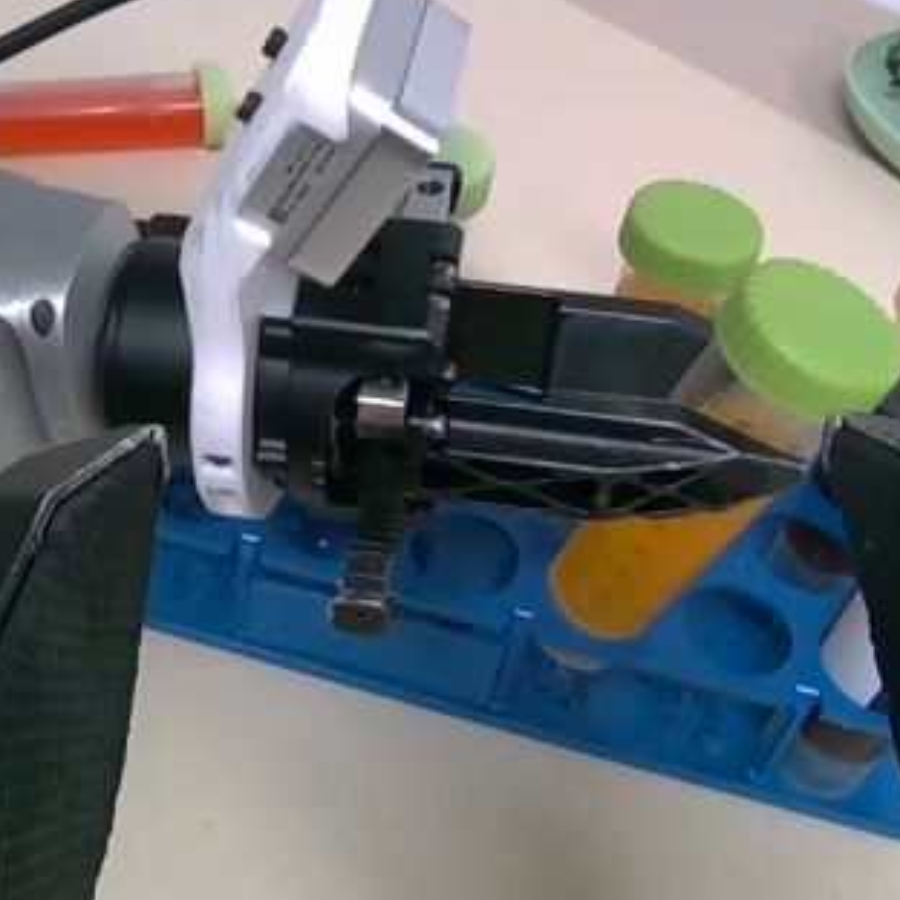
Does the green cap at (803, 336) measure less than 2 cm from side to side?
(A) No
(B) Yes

A

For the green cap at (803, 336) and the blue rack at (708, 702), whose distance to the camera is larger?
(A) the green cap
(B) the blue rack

B

